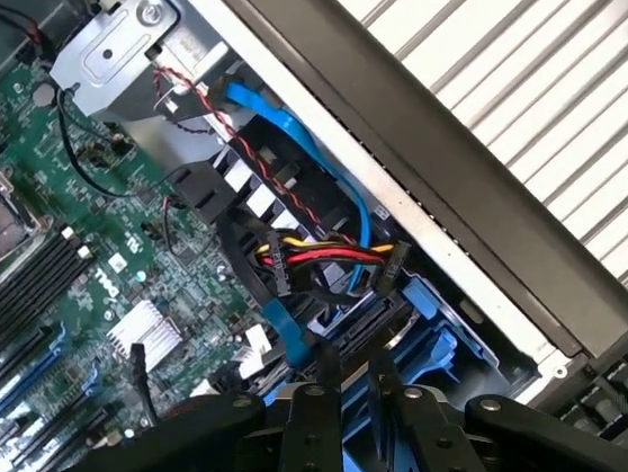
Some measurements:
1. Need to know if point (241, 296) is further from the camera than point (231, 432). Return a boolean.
True
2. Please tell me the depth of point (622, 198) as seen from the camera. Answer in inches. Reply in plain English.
It's roughly 13.1 inches from the lens.
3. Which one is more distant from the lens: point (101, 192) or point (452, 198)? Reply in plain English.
Point (101, 192).
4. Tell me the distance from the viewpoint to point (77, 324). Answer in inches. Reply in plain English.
About 14.3 inches.
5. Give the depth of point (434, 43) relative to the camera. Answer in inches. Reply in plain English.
It's roughly 13.9 inches from the lens.
